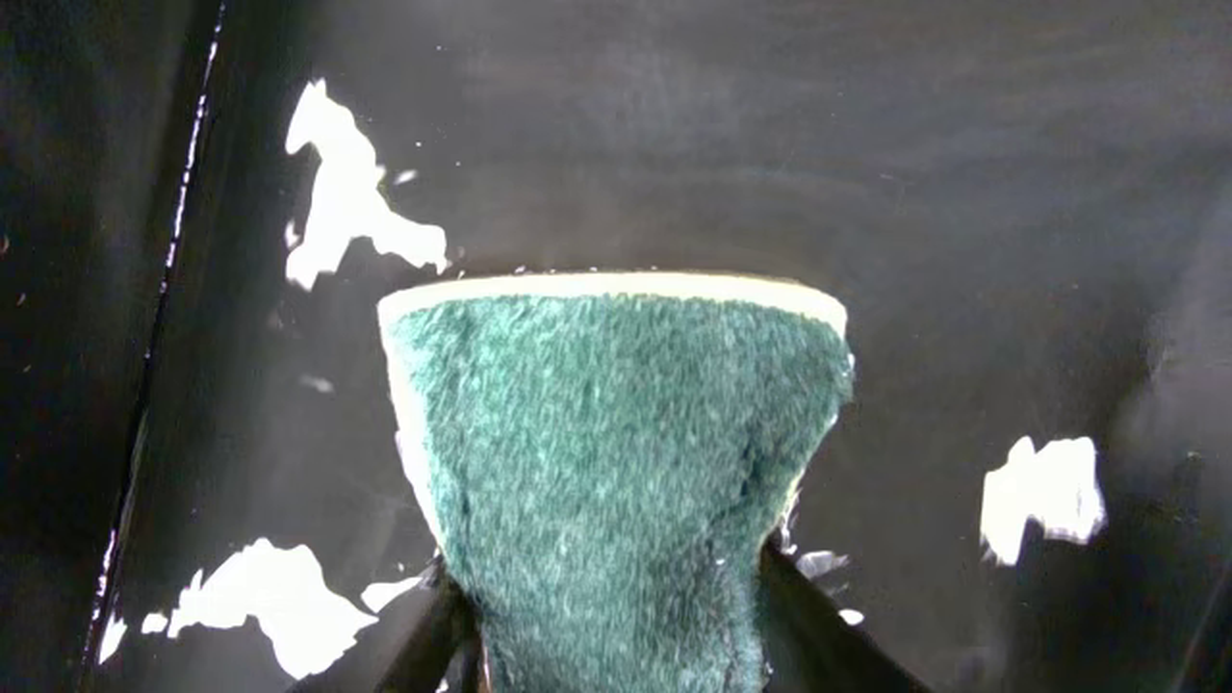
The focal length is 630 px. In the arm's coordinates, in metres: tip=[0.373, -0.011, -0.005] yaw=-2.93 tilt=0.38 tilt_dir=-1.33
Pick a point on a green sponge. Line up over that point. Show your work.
Green sponge: at (616, 482)
Going straight down, the gripper lands at: (610, 569)
Error right in the picture: about 0.001 m
Error up in the picture: about 0.019 m
Picture right, in the arm's axes = (cos(yaw), sin(yaw)) = (cos(-2.93), sin(-2.93)) = (-0.978, -0.210)
Picture up, in the arm's axes = (-sin(yaw), cos(yaw)) = (0.210, -0.978)
Move = error right * picture right + error up * picture up = 0.001 * (-0.978, -0.210) + 0.019 * (0.210, -0.978) = (0.003, -0.019) m
Target = tip + move = (0.373, -0.011) + (0.003, -0.019) = (0.376, -0.030) m
Distance to move = sqrt(0.003^2 + (-0.019)^2) = 0.019 m
Lined up to begin with (within 0.02 m)? 0.019 < 0.02, so yes
